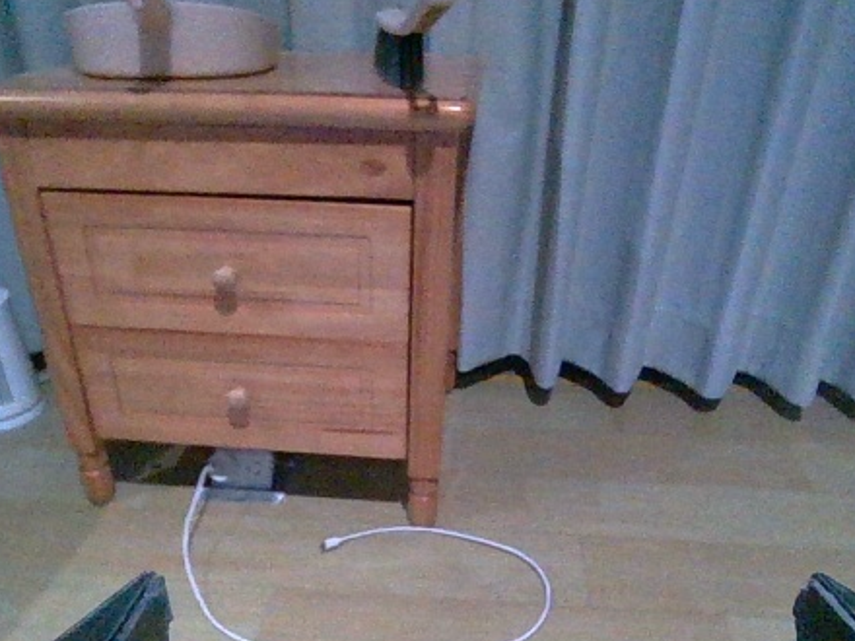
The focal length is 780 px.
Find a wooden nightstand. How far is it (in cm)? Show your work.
Position in the image: (239, 241)
Edges: (27, 264), (459, 293)
Apparent span = √((459 - 27)² + (293 - 264)²) = 433 px
Real span ≈ 45.4 cm
Depth = focal length × real span / apparent span = 780 × 45.4 / 433 = 81.8 cm
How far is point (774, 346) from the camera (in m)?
1.082
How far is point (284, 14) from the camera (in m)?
0.928
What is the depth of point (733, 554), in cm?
96.7
